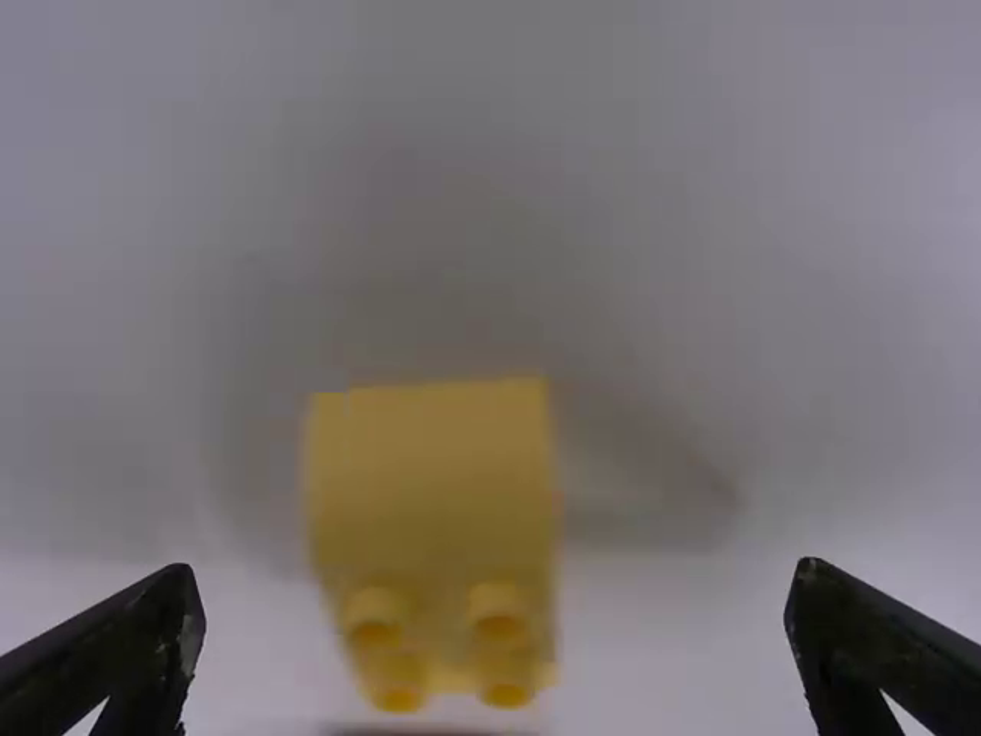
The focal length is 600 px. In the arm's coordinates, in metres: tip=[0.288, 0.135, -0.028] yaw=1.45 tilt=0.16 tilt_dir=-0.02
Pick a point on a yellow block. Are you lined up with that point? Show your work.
Yellow block: at (434, 509)
Spot straight below the gripper: (496, 595)
Gap right in the image ~ -0.007 m
Gap up in the image ~ 0.024 m
Image right, in the arm's axes = (cos(yaw), sin(yaw)) = (cos(1.45), sin(1.45)) = (0.121, 0.993)
Image up, in the arm's axes = (-sin(yaw), cos(yaw)) = (-0.993, 0.121)
Move = gap right * image right + gap up * image up = -0.007 * (0.121, 0.993) + 0.024 * (-0.993, 0.121) = (-0.025, -0.004) m
Target = tip + move = (0.288, 0.135) + (-0.025, -0.004) = (0.263, 0.131) m
Distance to move = sqrt((-0.025)**2 + (-0.004)**2) = 0.025 m
Lined up (within 0.02 m)? 0.025 >= 0.02, so no
